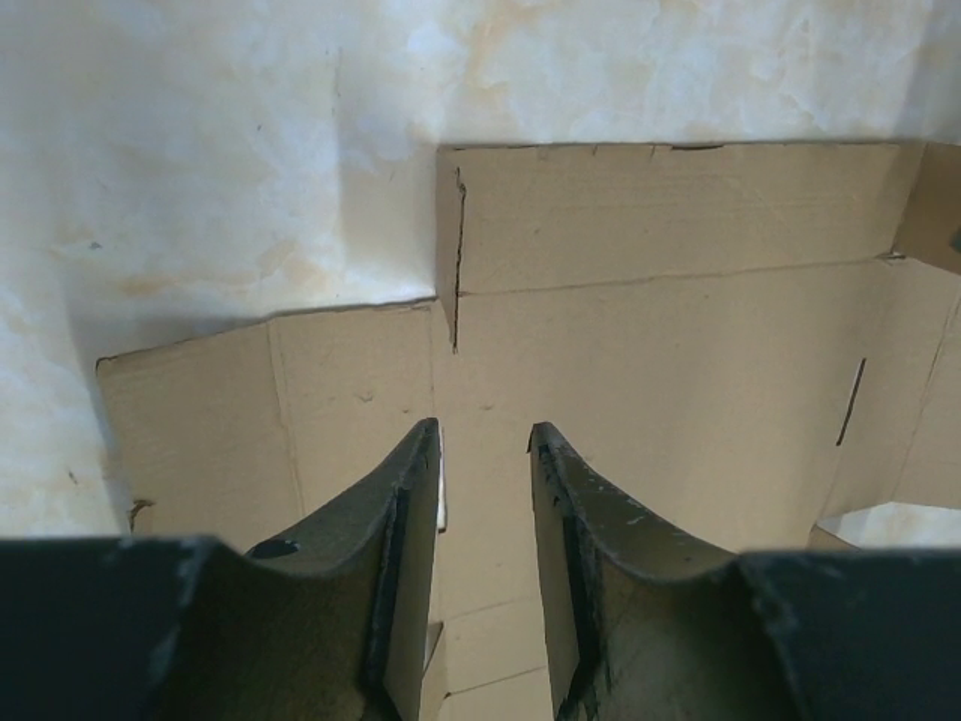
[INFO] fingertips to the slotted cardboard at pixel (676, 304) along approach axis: 121 mm
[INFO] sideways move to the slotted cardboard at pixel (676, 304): right by 88 mm
